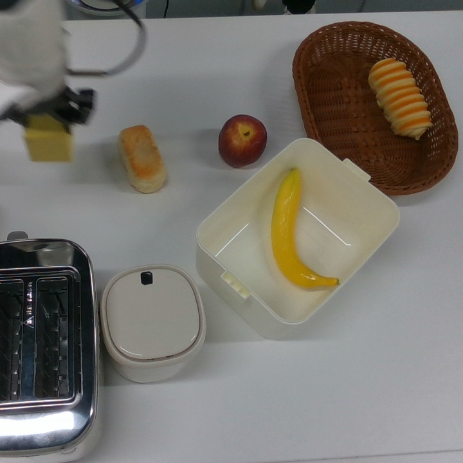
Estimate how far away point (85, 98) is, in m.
0.721
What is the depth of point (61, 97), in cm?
67.5
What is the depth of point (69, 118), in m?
0.765
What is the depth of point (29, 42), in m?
0.515
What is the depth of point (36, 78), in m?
0.587
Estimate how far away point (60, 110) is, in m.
0.752
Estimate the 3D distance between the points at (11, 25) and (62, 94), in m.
0.183
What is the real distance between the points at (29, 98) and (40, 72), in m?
0.043
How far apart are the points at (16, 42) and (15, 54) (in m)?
0.023
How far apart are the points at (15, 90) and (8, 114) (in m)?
0.033
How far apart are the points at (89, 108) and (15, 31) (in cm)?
22.9
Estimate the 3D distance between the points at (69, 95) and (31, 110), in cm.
6.4
